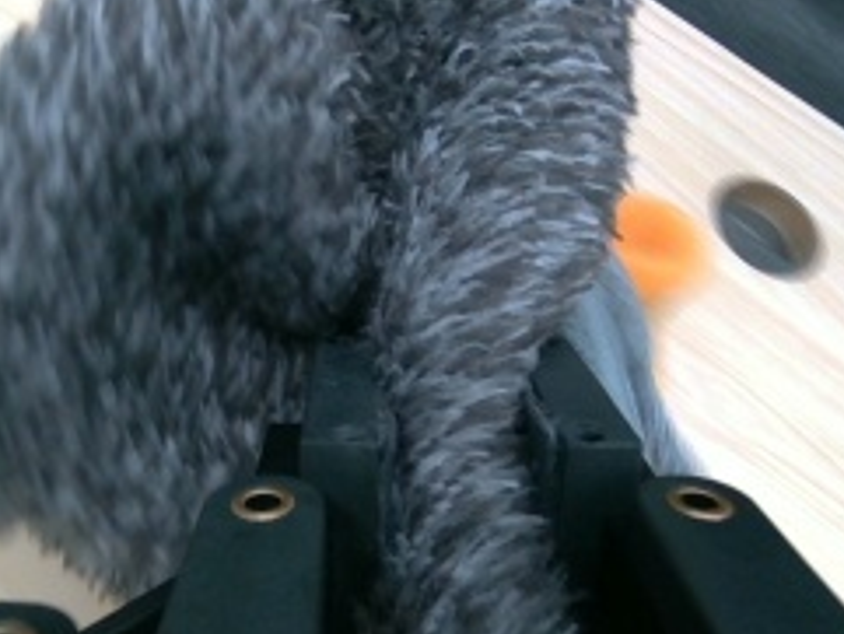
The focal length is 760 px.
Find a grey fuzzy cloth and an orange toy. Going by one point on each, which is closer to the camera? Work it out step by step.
Grey fuzzy cloth: pixel (281, 148), depth: about 9.0 cm
Orange toy: pixel (663, 239), depth: about 30.4 cm
Depths: 9.0 < 30.4
Answer: grey fuzzy cloth
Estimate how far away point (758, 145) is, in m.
0.340
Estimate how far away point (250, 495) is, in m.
0.073
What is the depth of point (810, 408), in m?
0.285
